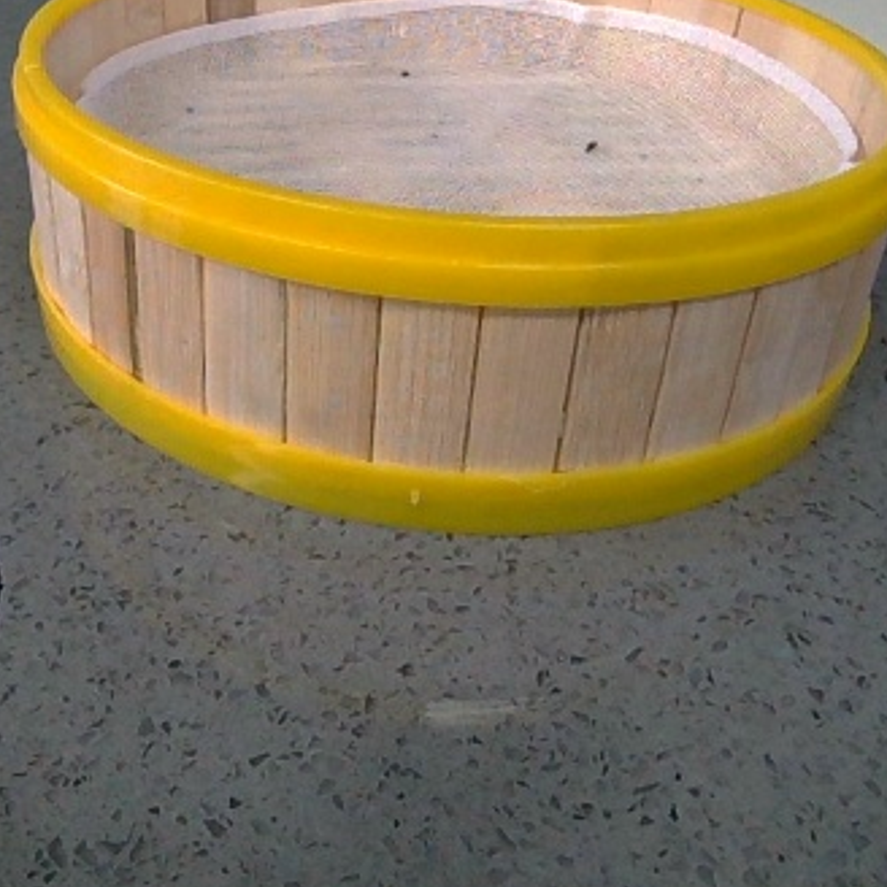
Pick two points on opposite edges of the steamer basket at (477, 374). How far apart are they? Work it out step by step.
Real size ≈ 17.8 cm
Opposite edges: (34, 198), (874, 268)
Size in pixels = √((874 - 34)² + (268 - 198)²) = 843 px
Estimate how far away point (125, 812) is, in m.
0.159
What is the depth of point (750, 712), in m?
0.179
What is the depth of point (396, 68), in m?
0.359
